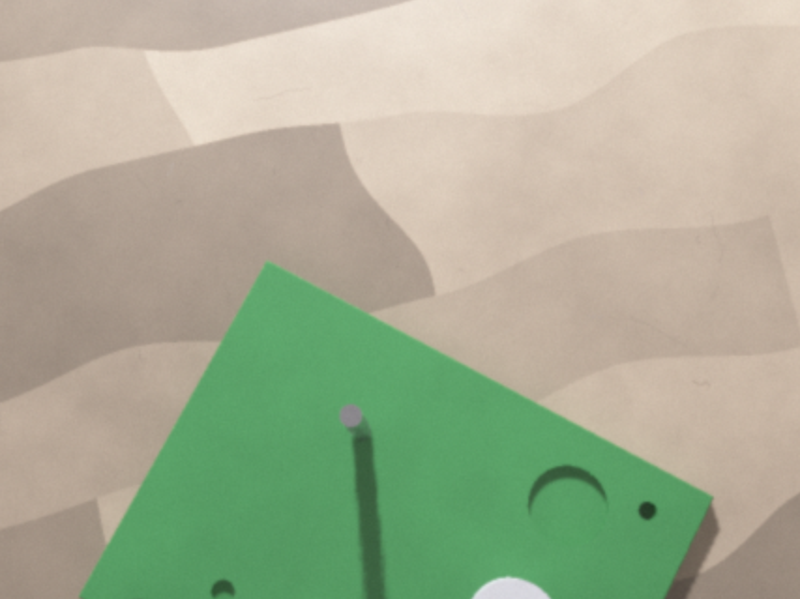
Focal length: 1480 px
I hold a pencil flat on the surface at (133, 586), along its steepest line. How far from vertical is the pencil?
About 90°.
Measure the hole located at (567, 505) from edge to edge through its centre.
About 0.028 metres.
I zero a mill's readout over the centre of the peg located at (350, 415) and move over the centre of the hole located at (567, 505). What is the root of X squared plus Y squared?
About 0.078 metres.
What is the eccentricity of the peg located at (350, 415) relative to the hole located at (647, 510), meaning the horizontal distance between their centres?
About 0.105 metres.
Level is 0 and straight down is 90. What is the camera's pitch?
About 80°.
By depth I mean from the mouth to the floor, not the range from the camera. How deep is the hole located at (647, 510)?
About 0.007 metres.
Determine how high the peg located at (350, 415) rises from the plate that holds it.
About 0.064 metres.
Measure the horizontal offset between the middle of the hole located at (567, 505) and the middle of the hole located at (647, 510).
About 0.028 metres.
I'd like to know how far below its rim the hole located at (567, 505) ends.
About 0.004 metres.
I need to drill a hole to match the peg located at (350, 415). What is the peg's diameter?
About 0.007 metres.
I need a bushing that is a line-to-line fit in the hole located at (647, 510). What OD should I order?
About 0.007 metres.
